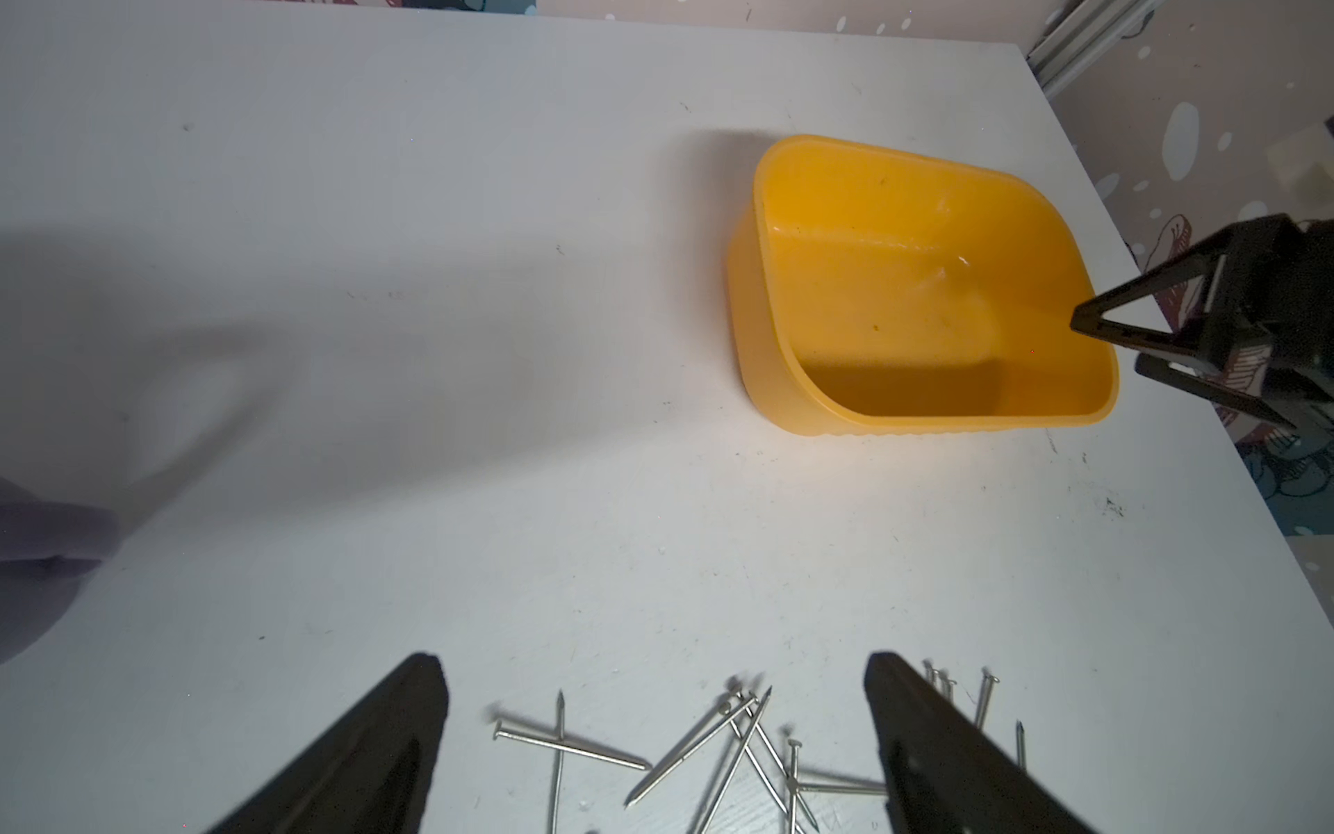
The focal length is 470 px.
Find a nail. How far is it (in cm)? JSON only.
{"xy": [502, 734], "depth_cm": 20.0}
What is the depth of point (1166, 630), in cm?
33.4
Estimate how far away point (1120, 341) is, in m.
0.254
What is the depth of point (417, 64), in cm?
28.9
